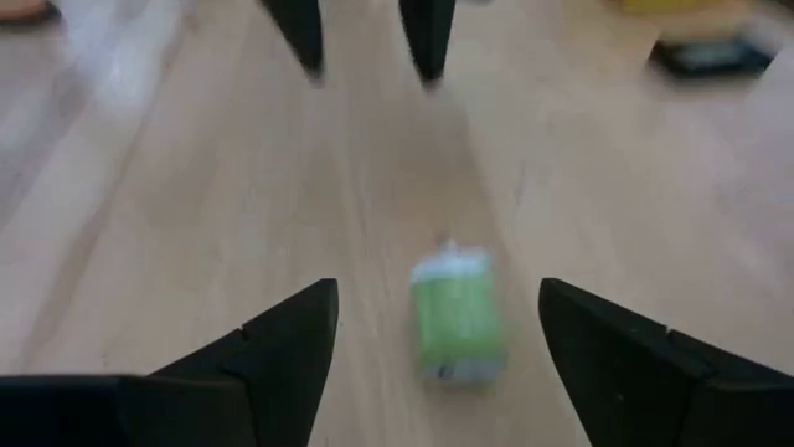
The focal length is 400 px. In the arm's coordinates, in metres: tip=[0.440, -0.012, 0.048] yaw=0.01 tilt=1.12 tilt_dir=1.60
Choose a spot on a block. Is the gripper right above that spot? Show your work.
Block: at (458, 322)
Where the gripper would land: (433, 344)
Error right in the picture ~ 0.008 m
Error up in the picture ~ 0.006 m
Picture right, in the arm's axes = (cos(yaw), sin(yaw)) = (cos(0.01), sin(0.01)) = (1.000, 0.010)
Picture up, in the arm's axes = (-sin(yaw), cos(yaw)) = (-0.010, 1.000)
Move = error right * picture right + error up * picture up = 0.008 * (1.000, 0.010) + 0.006 * (-0.010, 1.000) = (0.008, 0.006) m
Goal = tip + move = (0.440, -0.012) + (0.008, 0.006) = (0.448, -0.006) m
Distance to move = sqrt(0.008**2 + 0.006**2) = 0.010 m
Lined up (within 0.02 m)? 0.010 < 0.02, so yes
